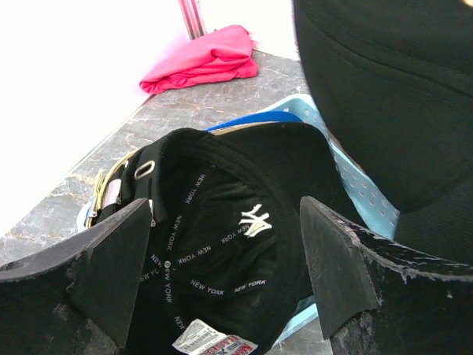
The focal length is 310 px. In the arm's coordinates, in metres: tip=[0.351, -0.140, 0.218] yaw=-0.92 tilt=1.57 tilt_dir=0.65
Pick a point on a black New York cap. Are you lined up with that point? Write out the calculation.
Black New York cap: at (225, 266)
Going straight down, the gripper lands at: (252, 297)
Offset right in the image ≈ -0.029 m
Offset up in the image ≈ 0.043 m
Image right, in the arm's axes = (cos(yaw), sin(yaw)) = (cos(-0.92), sin(-0.92)) = (0.606, -0.796)
Image up, in the arm's axes = (-sin(yaw), cos(yaw)) = (0.796, 0.606)
Move = offset right × image right + offset up × image up = -0.029 × (0.606, -0.796) + 0.043 × (0.796, 0.606) = (0.017, 0.049) m
New position = tip + move = (0.351, -0.140) + (0.017, 0.049) = (0.368, -0.091) m
Distance to move = √(0.017² + 0.049²) = 0.052 m
Lined up (within 0.02 m)? 0.052 ≥ 0.02, so no
